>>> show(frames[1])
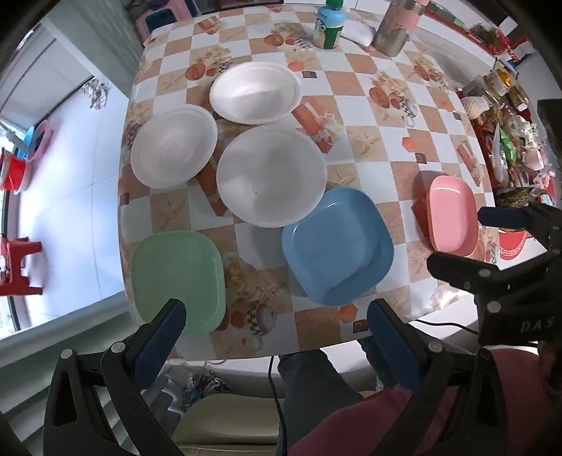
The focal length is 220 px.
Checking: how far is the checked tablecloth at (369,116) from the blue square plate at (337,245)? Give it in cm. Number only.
20.6

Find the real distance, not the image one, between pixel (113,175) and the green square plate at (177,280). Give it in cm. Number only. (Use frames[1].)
91.9

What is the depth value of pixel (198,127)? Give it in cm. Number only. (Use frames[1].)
26.1

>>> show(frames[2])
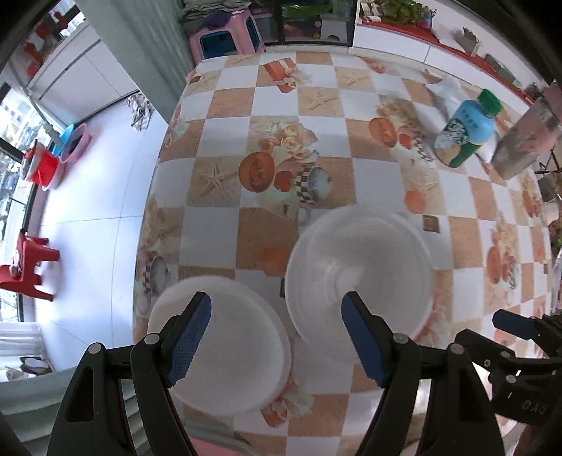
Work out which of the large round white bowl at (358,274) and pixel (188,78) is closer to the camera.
large round white bowl at (358,274)

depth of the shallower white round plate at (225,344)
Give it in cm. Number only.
18.2

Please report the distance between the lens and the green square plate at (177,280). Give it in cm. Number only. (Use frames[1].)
26.1

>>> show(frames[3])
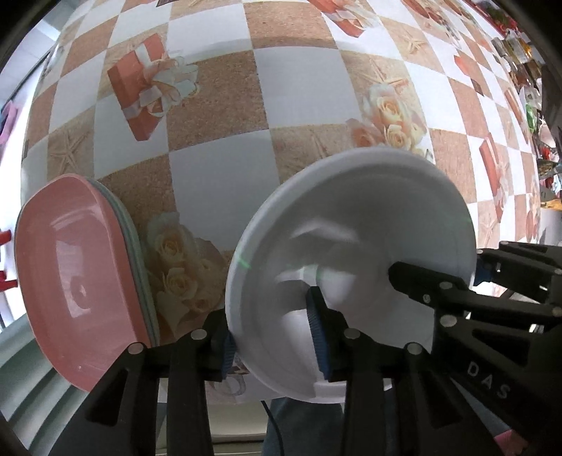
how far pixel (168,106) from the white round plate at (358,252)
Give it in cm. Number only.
14.9

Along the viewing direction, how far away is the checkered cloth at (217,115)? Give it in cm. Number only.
10.7

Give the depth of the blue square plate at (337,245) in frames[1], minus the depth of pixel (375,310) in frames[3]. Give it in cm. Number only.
13.8

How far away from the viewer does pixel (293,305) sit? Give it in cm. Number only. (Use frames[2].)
16.0

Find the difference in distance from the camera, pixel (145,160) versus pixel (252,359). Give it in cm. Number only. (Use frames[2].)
72.6

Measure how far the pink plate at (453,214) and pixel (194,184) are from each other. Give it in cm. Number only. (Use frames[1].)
40.8

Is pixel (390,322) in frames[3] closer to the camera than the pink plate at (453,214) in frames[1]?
Yes

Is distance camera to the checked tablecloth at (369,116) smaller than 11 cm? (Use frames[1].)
No

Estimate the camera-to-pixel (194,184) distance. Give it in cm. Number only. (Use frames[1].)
27.0

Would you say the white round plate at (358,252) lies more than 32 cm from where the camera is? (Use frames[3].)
No

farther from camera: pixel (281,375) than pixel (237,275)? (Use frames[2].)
No

